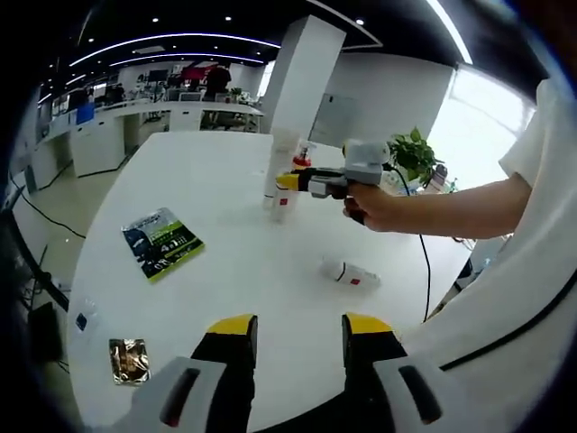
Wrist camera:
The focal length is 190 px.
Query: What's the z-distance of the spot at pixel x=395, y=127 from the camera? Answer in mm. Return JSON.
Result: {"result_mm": 2222}
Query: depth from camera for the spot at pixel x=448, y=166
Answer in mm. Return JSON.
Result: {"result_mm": 1741}
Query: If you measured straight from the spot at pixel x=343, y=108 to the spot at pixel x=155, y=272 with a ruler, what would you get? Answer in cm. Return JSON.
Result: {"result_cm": 361}
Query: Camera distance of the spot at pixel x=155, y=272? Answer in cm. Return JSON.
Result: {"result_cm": 23}
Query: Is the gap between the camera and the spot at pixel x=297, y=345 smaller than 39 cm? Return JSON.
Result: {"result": true}
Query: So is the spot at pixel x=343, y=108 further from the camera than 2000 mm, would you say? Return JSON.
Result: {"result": true}
